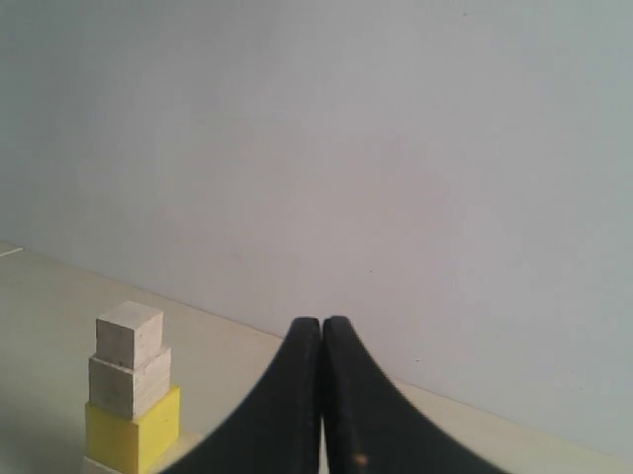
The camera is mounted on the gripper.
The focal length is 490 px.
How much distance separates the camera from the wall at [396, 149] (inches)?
26.4 in
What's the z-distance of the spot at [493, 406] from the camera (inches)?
27.9 in
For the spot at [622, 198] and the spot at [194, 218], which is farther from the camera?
the spot at [194, 218]
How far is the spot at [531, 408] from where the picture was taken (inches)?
26.9 in
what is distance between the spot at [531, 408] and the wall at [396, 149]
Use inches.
16.0 in
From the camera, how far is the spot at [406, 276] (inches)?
28.1 in
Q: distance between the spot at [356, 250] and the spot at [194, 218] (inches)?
12.0 in
